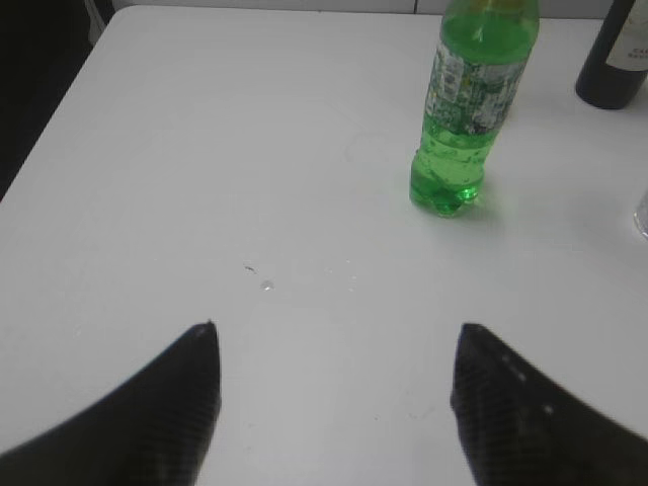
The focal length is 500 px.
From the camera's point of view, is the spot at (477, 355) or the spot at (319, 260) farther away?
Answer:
spot at (319, 260)
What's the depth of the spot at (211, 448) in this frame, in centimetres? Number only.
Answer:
31.6
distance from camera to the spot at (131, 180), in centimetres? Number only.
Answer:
46.0
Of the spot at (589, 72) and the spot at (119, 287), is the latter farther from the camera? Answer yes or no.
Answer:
no
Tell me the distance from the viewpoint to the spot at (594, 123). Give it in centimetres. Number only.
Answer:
51.4
